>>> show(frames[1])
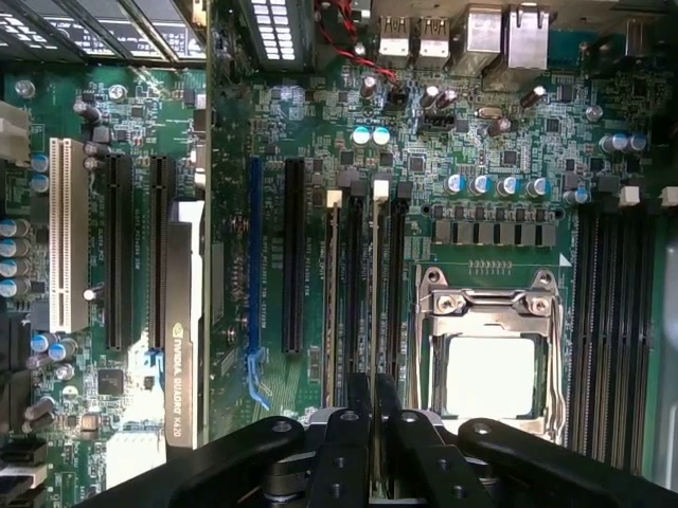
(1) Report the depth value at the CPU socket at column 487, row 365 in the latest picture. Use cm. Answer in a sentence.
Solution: The range from the camera to the CPU socket at column 487, row 365 in the latest picture is 19.9 centimeters.
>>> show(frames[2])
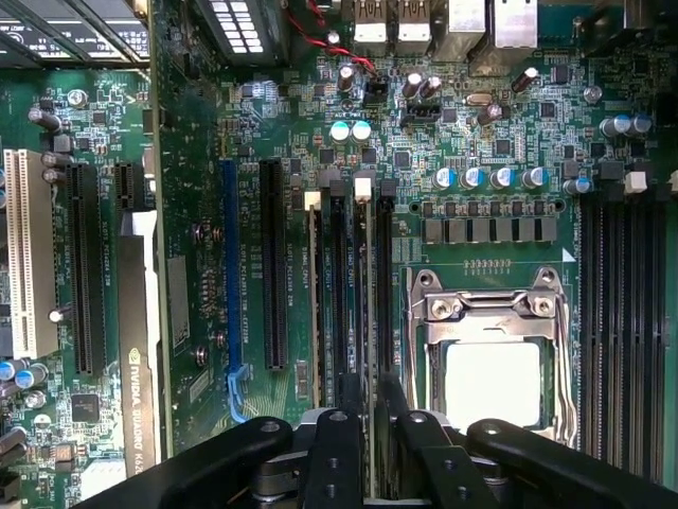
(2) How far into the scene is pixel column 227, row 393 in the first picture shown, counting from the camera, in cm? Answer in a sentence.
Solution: Pixel column 227, row 393 in the first picture shown sits 15.3 centimeters from the camera.
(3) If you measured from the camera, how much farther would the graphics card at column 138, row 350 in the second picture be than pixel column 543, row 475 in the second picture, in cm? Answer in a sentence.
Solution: The distance from the camera to the graphics card at column 138, row 350 in the second picture minus the distance to pixel column 543, row 475 in the second picture comes out to 3.1 centimeters.
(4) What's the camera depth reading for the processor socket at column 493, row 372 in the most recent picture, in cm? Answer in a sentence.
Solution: The distance between the lens and the processor socket at column 493, row 372 in the most recent picture is 18.3 centimeters.
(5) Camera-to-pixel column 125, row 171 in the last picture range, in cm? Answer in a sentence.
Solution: The range from the camera to pixel column 125, row 171 in the last picture is 17.7 centimeters.
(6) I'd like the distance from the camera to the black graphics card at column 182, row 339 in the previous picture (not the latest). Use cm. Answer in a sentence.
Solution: The depth of the black graphics card at column 182, row 339 in the previous picture (not the latest) is 13.0 centimeters.
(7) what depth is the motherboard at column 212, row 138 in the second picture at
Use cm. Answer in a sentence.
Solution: The camera is separated from the motherboard at column 212, row 138 in the second picture by 16.0 centimeters.
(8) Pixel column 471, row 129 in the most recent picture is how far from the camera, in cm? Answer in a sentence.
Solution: Pixel column 471, row 129 in the most recent picture appears at a camera distance of 18.6 centimeters.
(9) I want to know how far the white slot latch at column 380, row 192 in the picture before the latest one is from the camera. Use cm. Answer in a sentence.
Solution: The distance between the lens and the white slot latch at column 380, row 192 in the picture before the latest one is 18.1 centimeters.
